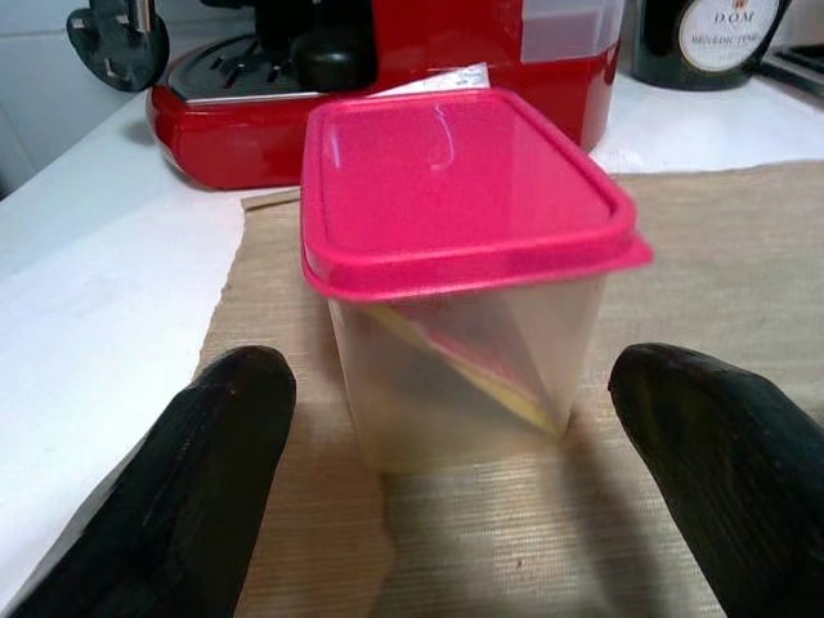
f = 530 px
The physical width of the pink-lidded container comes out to 6.0 centimetres.
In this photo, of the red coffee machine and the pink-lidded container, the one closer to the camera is the pink-lidded container.
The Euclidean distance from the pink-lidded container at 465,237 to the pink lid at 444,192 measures 2.0 centimetres.
